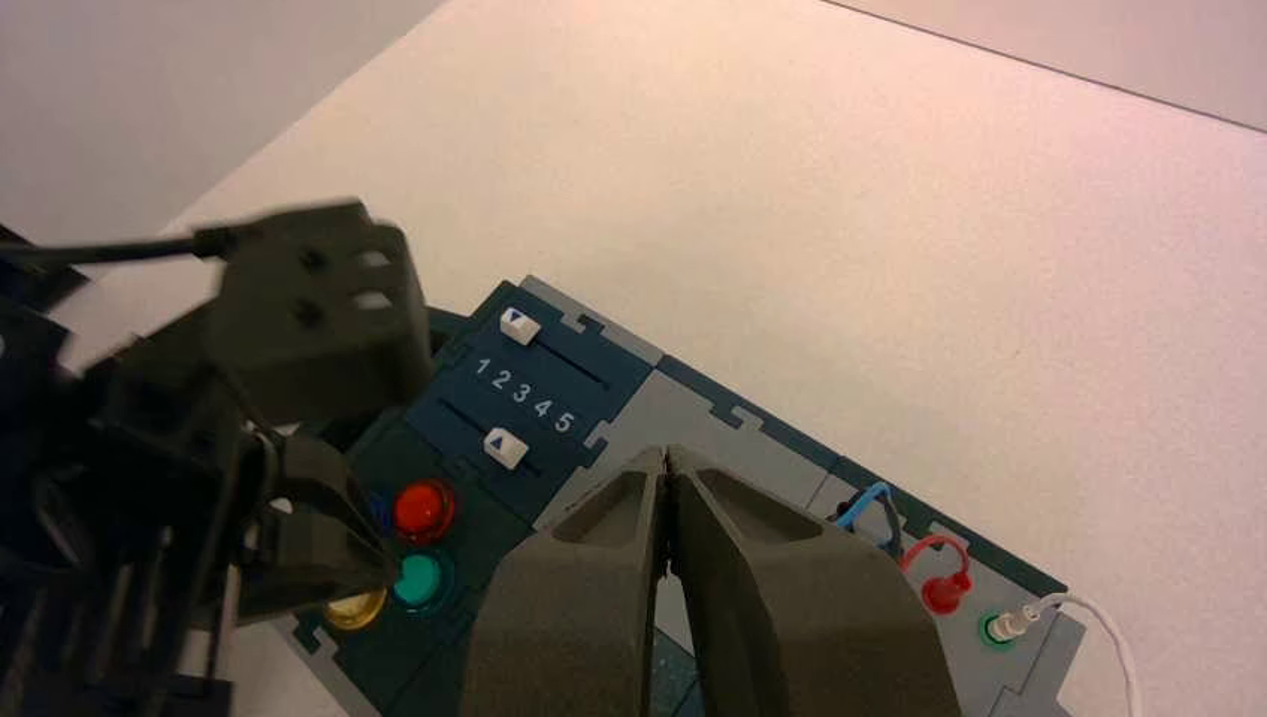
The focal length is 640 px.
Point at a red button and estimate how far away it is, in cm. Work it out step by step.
Location: (425, 511)
Endpoints: (424, 481), (424, 544)
Size in pixels = 544 - 481 = 63 px
True size: about 3.0 cm
Distance from the camera = focal length * true size / size in pixels = 640 * 3.0 / 63 = 30.5 cm
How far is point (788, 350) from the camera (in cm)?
40.9
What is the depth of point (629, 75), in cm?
56.5
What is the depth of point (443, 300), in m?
0.478
